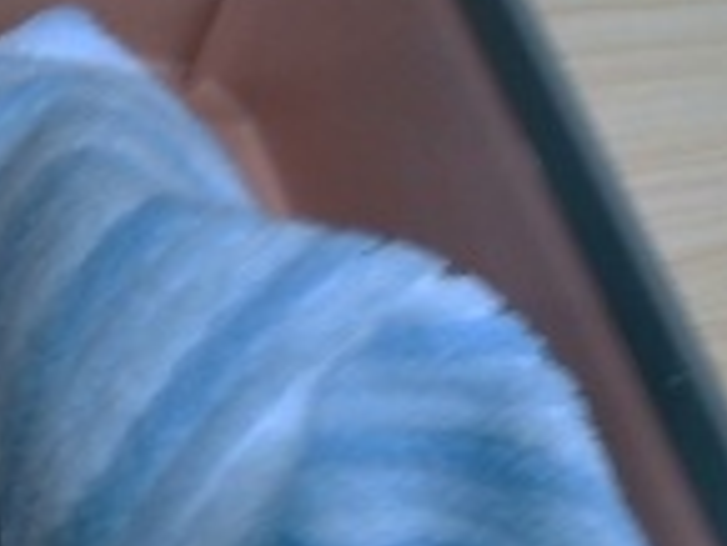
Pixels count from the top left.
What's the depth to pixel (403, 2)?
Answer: It's 20.7 cm away.
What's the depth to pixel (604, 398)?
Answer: It's 17.5 cm away.
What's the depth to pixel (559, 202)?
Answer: It's 18.2 cm away.
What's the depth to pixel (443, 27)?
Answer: It's 19.8 cm away.
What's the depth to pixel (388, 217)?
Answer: It's 22.7 cm away.
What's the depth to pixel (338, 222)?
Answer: It's 24.5 cm away.
